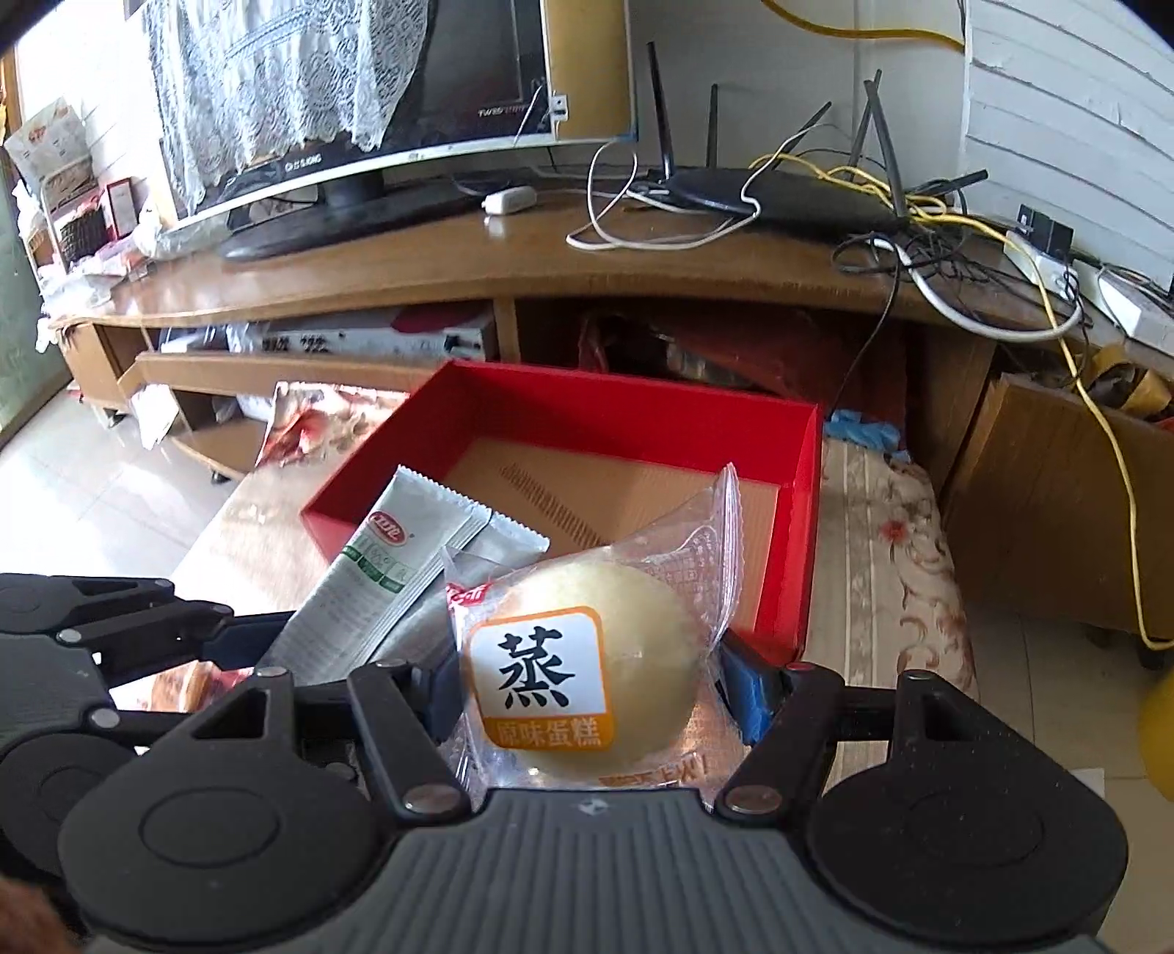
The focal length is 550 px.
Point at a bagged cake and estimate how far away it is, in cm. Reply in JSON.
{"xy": [580, 661], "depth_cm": 10.2}
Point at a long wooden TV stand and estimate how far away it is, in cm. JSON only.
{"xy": [660, 272], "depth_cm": 35.8}
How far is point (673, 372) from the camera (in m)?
0.522
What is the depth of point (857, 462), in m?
0.374
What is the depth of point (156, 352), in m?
0.615
